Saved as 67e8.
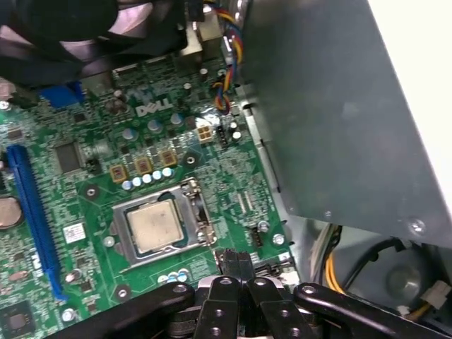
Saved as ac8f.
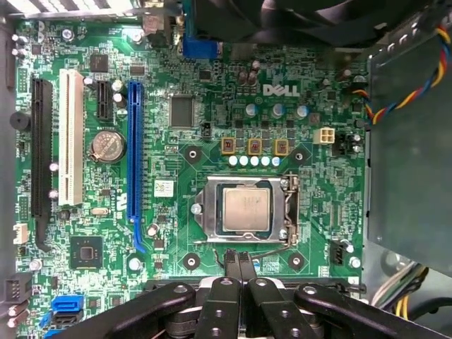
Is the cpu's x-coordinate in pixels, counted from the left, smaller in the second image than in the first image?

no

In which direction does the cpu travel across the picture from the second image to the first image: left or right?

left

